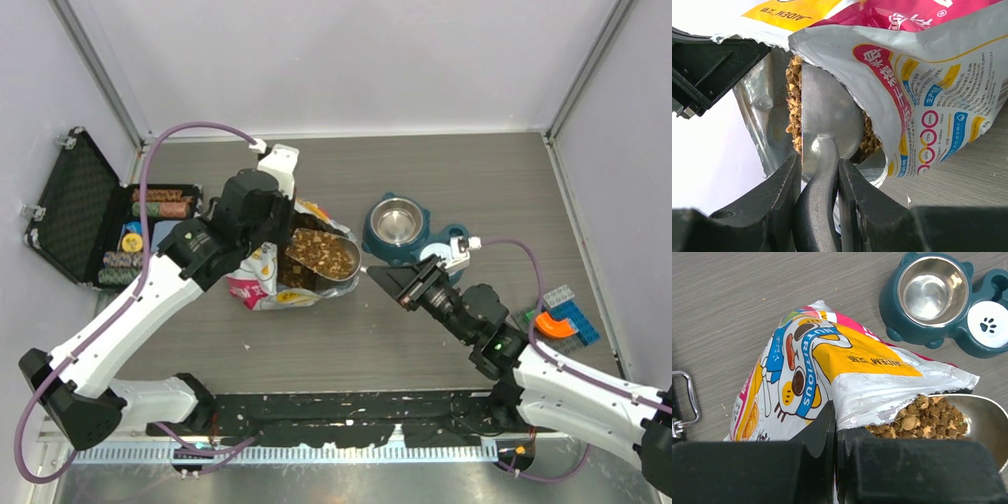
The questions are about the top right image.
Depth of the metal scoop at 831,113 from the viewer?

167 millimetres.

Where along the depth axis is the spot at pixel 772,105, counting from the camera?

280 millimetres.

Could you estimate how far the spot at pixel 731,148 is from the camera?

747 millimetres.

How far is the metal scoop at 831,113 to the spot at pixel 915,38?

80 millimetres.

